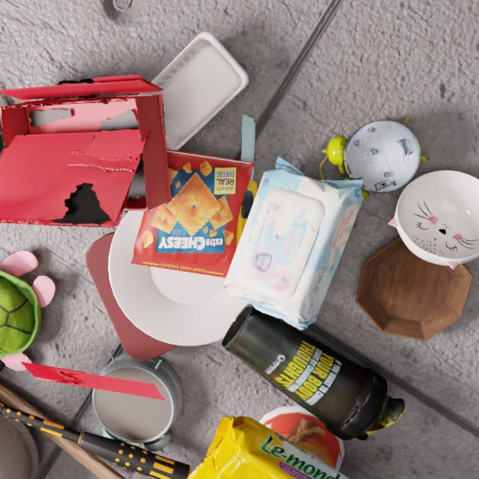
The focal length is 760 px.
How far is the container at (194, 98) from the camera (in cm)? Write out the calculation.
Edge pixels: (166, 145), (246, 71)
Actual size parallel to the image plane: about 13.1 cm
Apparent size = sqrt((246 - 166)^2 + (145 - 71)^2) = 109 px
Distance = focal length * actual size / apparent size = 760 * 13.1 / 109 = 91.3 cm
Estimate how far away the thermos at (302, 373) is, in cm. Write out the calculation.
Edge pixels: (238, 314), (388, 426)
Actual size parallel to the image plane: about 23.3 cm
Apparent size = sqrt((388 - 238)^2 + (426 - 314)^2) = 187 px
Distance = focal length * actual size / apparent size = 760 * 23.3 / 187 = 94.7 cm
